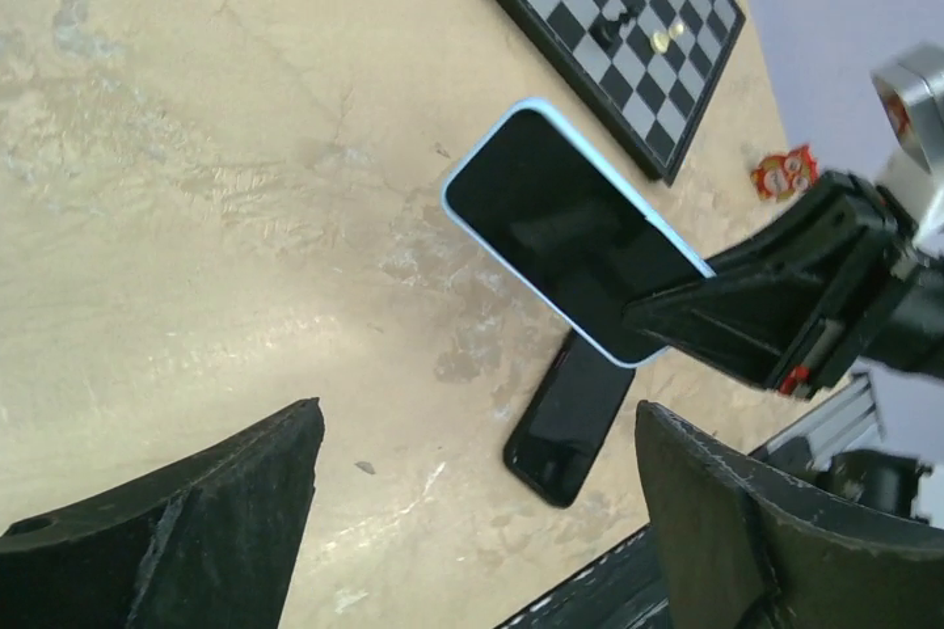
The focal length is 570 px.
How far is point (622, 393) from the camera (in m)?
0.487
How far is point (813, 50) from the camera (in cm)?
71.4
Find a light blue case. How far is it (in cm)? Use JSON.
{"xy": [535, 104], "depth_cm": 25.1}
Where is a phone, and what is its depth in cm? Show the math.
Pixel: (551, 210)
Edges: (480, 143), (647, 294)
Apparent span = √((647 - 480)² + (294 - 143)²) = 225 px
Physical span ≈ 11.3 cm
Depth = focal length × physical span / apparent span = 570 × 11.3 / 225 = 28.6 cm
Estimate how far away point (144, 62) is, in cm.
31.9
